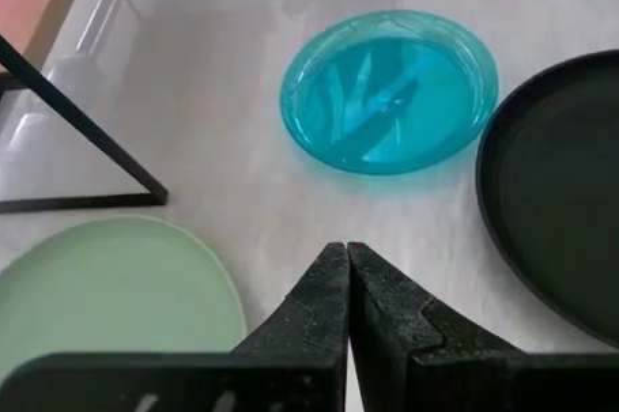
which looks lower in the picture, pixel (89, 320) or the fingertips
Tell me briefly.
In the picture, pixel (89, 320) appears lower than the fingertips.
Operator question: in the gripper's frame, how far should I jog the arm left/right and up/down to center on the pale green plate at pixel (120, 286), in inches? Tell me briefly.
Shift 5.4 inches left and 4.1 inches down.
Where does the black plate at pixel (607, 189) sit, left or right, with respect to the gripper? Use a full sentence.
Horizontally, the black plate at pixel (607, 189) is offset from the gripper to the right.
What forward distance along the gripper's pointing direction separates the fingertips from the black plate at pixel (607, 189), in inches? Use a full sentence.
The forward offset of the black plate at pixel (607, 189) from the gripper's fingertips along the approach axis is 5.8 inches.
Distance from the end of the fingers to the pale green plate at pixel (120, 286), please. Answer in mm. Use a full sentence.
Measured at the fingertips, my distance to the pale green plate at pixel (120, 286) is 235 millimeters.
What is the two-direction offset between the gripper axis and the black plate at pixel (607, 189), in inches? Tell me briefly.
Shift 6.5 inches right and 1.2 inches down.
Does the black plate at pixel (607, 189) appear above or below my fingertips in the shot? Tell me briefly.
In the shot, the black plate at pixel (607, 189) is above the fingertips.
